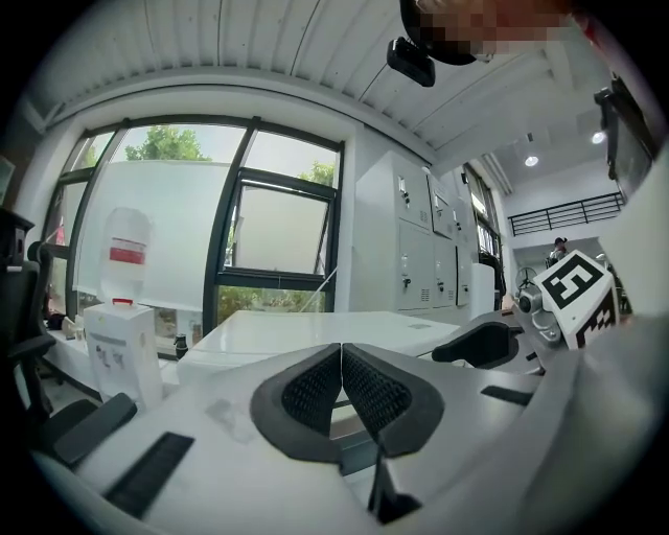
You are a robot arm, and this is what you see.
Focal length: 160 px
Q1. If I'm looking through this camera, how far away is pixel (x=314, y=206) in centimeters?
A1. 139.8

Q2. Check if pixel (x=292, y=231) is closer to camera than pixel (x=431, y=319).
A2. nope

Q3. Compare the depth of pixel (x=323, y=263) and pixel (x=441, y=193). Which is farther?
A3. pixel (x=323, y=263)

Q4. How far away from the viewer does pixel (x=434, y=222) sit in centimeters?
A4. 85.7

Q5. Is it more than 40 centimetres from the camera to pixel (x=437, y=288)?
A5. yep

